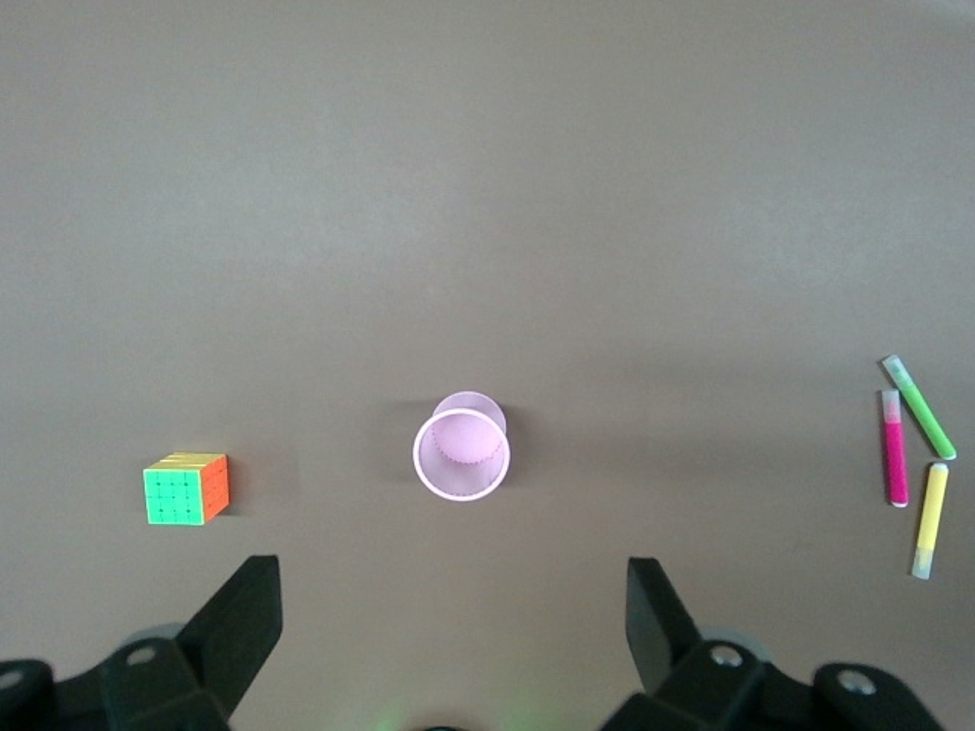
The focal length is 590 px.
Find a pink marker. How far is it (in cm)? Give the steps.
Pixel: (899, 495)
Opposite edges: (891, 390), (899, 505)
Span in pixels = √((899 − 891)² + (505 − 390)²) = 115 px
Real span ≈ 12.8 cm
Depth = focal length × real span / span in pixels = 590 × 12.8 / 115 = 65.7 cm
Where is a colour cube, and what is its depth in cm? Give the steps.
Pixel: (188, 486)
Opposite edges: (185, 453), (185, 524)
Span in pixels = 524 − 453 = 71 px
Real span ≈ 7.9 cm
Depth = focal length × real span / span in pixels = 590 × 7.9 / 71 = 65.6 cm
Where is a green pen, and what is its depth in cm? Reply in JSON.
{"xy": [939, 440], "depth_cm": 63.0}
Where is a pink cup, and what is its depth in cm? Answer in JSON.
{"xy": [462, 453], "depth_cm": 64.1}
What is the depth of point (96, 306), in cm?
64.6
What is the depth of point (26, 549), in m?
0.692
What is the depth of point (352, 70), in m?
0.600
